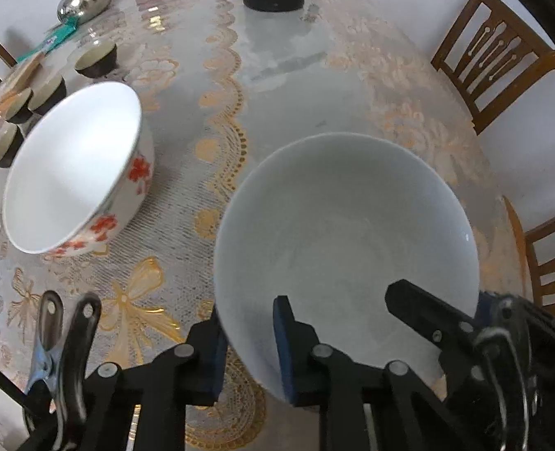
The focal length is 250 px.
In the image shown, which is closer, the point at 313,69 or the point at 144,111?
the point at 144,111

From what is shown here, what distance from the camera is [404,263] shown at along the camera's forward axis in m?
0.141

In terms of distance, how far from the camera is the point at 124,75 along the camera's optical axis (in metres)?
0.217

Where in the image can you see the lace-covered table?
[300, 93]

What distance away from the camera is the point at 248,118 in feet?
0.632

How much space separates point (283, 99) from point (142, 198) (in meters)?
0.144

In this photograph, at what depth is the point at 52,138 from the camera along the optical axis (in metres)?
0.128

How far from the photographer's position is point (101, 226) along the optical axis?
106 mm

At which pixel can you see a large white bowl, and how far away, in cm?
(346, 244), 15.0 cm

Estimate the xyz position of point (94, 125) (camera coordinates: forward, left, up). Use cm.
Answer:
(14.1, 13.4, 7.8)

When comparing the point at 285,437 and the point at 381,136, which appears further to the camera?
the point at 381,136

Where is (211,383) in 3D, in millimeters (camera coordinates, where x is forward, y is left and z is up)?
(63, 19, -47)

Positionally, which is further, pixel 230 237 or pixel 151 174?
pixel 151 174

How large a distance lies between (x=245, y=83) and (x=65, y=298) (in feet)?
0.801

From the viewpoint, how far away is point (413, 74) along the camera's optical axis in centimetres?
23.3

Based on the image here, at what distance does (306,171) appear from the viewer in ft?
0.393

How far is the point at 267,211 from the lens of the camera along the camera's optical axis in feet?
0.384

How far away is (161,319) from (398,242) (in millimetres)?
157

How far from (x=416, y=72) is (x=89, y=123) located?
0.349m
